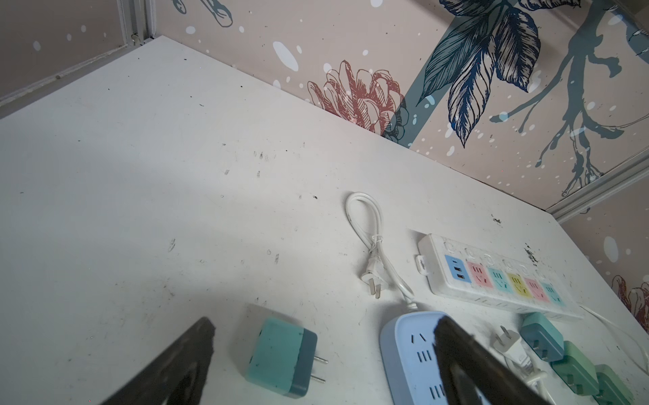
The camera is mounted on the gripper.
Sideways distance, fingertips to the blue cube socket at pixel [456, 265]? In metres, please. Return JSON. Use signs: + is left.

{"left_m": -0.189}

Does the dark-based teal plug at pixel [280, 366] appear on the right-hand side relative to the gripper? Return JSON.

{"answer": false}

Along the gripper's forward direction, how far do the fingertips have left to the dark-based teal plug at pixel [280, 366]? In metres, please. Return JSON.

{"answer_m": 0.036}

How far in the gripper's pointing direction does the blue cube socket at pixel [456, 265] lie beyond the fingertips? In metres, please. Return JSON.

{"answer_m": 0.180}

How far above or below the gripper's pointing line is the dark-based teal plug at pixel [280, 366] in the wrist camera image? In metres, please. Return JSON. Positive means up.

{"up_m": -0.090}

